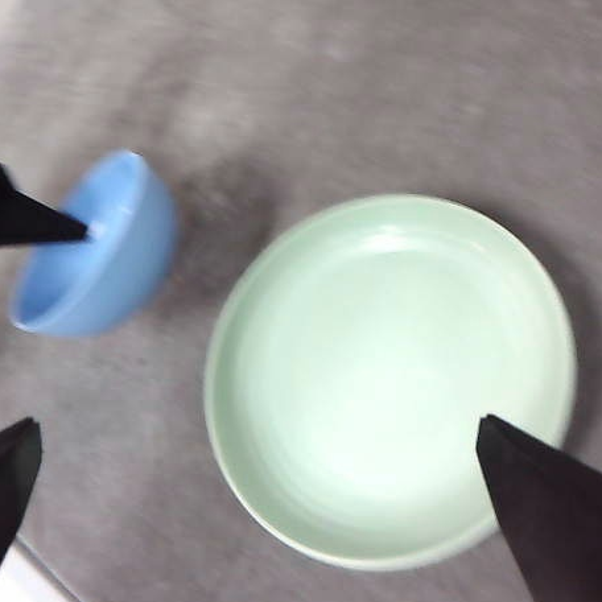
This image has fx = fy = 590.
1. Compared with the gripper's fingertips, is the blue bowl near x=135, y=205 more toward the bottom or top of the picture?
top
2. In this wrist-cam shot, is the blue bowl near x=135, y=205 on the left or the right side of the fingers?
left
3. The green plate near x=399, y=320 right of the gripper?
yes
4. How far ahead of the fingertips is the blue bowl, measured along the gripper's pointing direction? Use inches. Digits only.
9.6
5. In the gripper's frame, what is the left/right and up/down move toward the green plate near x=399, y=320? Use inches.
right: 3.1 and down: 2.5
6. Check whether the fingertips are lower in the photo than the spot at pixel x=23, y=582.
no
